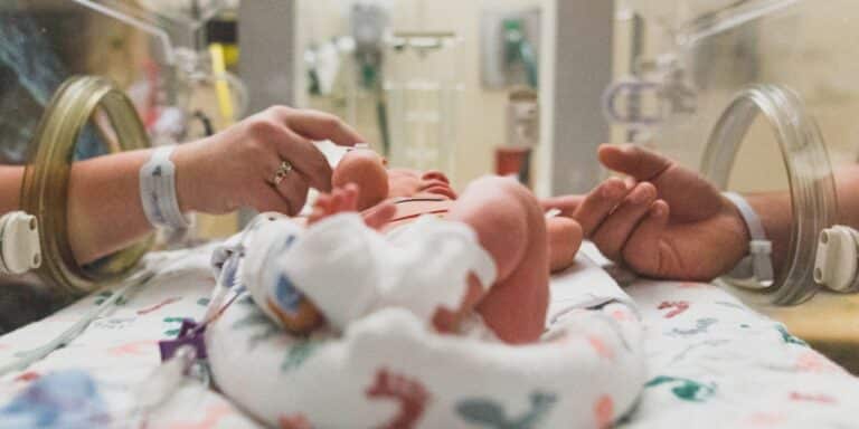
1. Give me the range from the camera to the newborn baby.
75.1 cm
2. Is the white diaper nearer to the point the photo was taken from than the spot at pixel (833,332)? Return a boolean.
true
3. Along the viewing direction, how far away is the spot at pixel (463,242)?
75.7 cm
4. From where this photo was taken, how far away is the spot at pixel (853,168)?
105.1 cm
